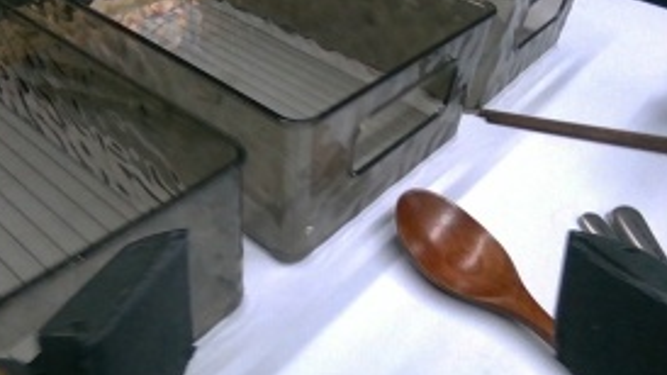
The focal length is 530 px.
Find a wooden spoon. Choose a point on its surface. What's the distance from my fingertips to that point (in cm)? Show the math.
Where the fingertips would meet: at (373, 264), depth ≈ 11.4 cm
Wooden spoon: at (458, 256), depth ≈ 23.0 cm
Forward = object depth - fingertip depth = 23.0 - 11.4 = 11.6 cm
Right of the fingertips ≈ 4.7 cm
Down from the fingertips ≈ 0.5 cm
Total distance = √(forward² + right² + down²) = √(11.6² + 4.7² + 0.5²) = 12.5 cm
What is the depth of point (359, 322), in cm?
21.9
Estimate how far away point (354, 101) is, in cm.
19.5
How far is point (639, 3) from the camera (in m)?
0.473
